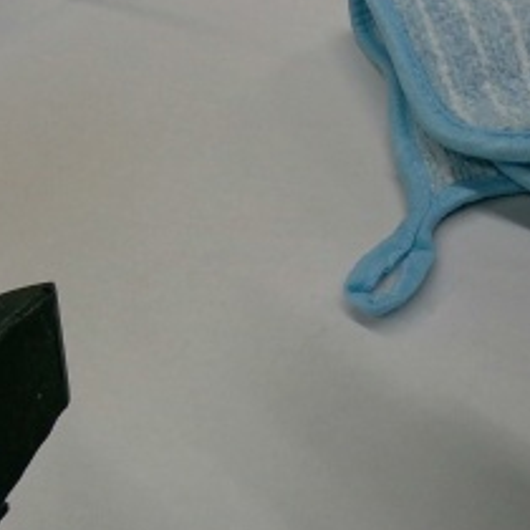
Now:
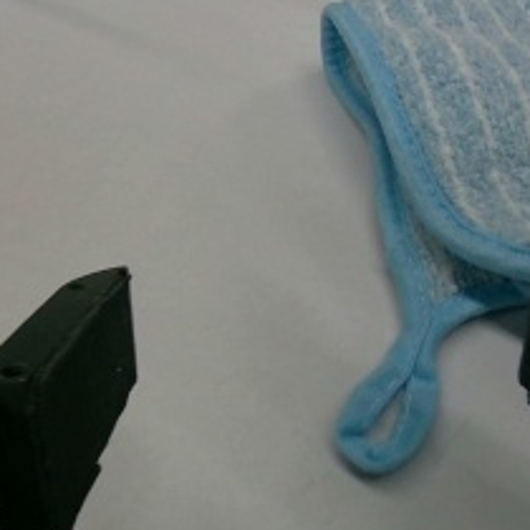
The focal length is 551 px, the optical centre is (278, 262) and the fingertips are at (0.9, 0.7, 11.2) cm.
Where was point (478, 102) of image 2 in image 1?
[473, 29]
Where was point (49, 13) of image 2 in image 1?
[125, 13]
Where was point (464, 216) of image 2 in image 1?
[456, 116]
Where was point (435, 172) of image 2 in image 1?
[433, 87]
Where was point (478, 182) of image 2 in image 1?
[471, 92]
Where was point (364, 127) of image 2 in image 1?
[381, 67]
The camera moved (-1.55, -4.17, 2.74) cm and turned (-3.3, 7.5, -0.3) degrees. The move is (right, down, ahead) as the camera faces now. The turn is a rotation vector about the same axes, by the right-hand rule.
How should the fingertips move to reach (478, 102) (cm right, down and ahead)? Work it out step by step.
In image 1: (473, 29)
Lens distortion: small
Corrected for the turn = (473, 29) rotated by (3.3, -7.5, 0.3) degrees = (400, 1)
Parallax in y = 1 − 102 = -101 px
Pixels from centre = 1 − 262 = -261 px
Depth = (focal length × move down − pixels from centre × move ahead) ÷ parallax = (551 × (-4.17) − (-261) × 2.74) ÷ (-101) = (-2297.67 − (-715.14)) ÷ (-101) = -1582.53 ÷ (-101) = 15.7 cm
Right of the camera = (x − centre x) × depth ÷ focal length = (478 − 278) × 15.7 ÷ 551 = 5.7 cm
Down from the camera = (y − centre y) × depth ÷ focal length = (102 − 262) × 15.7 ÷ 551 = -4.6 cm
Offset = (right, down, depth) − fingertips = (5.7, -4.6, 15.7) − (0.9, 0.7, 11.2) = (4.8, -5.3, 4.5) cm
Between the fingers? no
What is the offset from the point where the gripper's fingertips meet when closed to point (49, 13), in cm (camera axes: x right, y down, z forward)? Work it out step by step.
In image 1: (125, 13)
Lens distortion: small
Corrected for the turn = (125, 13) rotated by (3.3, -7.5, 0.3) degrees = (40, -40)
Parallax in y = -40 − 13 = -53 px
Pixels from centre = -40 − 262 = -302 px
Depth = (focal length × move down − pixels from centre × move ahead) ÷ parallax = (551 × (-4.17) − (-302) × 2.74) ÷ (-53) = (-2297.67 − (-827.48)) ÷ (-53) = -1470.19 ÷ (-53) = 27.7 cm
Right of the camera ≈ -11.7 cm
Down from the camera ≈ -12.6 cm
Offset = (right, down, depth) − fingertips = (-11.7, -12.6, 27.7) − (0.9, 0.7, 11.2) = (-12.6, -13.3, 16.5) cm
Between the fingers? no
